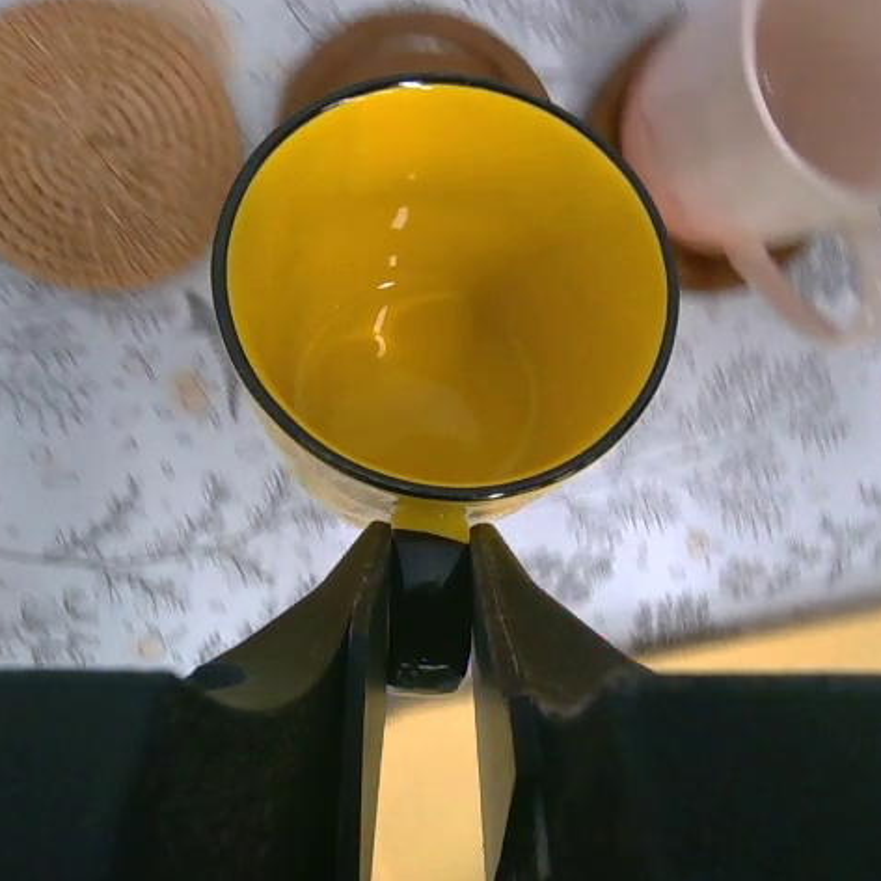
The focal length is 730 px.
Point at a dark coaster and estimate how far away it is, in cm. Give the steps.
Position in the image: (388, 43)
Opposite edges: (299, 68), (516, 52)
Size in pixels = sqrt((516 - 299)^2 + (68 - 52)^2) = 218 px
Real size: about 8.0 cm
Depth = focal length * real size / size in pixels = 730 * 8.0 / 218 = 26.8 cm
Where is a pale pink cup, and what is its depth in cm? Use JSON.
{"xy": [867, 121], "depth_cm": 24.9}
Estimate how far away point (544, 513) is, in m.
0.296
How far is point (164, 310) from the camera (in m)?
0.260
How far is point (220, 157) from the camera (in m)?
0.253
